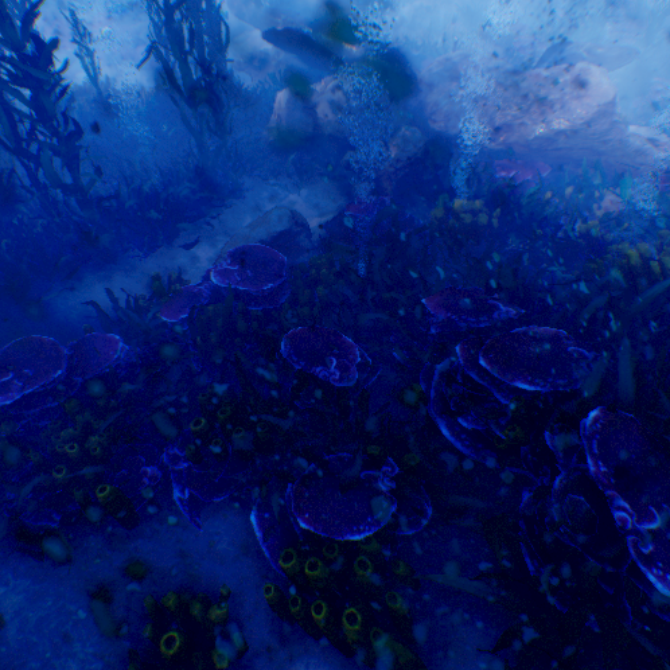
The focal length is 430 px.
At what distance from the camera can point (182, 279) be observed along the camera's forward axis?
24.0 ft

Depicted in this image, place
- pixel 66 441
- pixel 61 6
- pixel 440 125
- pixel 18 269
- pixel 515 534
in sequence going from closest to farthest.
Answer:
pixel 515 534 → pixel 66 441 → pixel 18 269 → pixel 440 125 → pixel 61 6

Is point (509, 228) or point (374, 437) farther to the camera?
point (509, 228)

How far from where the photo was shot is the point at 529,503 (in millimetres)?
3348

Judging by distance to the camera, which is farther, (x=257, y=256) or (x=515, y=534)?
(x=257, y=256)

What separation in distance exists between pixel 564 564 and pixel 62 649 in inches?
159

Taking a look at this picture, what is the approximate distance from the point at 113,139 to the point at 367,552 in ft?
36.2

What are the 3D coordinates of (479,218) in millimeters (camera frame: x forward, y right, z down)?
(7510, 2534, -2065)

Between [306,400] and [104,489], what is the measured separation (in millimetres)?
2113

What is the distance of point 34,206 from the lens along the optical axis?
28.6 feet

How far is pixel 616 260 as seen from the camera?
535cm

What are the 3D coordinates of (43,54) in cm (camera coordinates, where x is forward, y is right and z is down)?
(548, -399, -385)

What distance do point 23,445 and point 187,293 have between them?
9.48ft

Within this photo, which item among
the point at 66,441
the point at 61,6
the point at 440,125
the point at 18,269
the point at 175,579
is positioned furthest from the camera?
the point at 61,6

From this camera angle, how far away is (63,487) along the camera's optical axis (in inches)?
174

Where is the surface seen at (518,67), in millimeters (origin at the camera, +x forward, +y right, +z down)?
(15807, 6961, -10164)

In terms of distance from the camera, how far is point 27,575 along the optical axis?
4.15 meters

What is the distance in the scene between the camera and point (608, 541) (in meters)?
2.82

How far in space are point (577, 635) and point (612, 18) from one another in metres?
22.8

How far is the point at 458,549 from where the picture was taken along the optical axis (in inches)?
152

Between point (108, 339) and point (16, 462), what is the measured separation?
1.74 meters

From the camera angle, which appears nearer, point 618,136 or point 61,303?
point 61,303

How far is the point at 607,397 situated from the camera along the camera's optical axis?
3864 mm
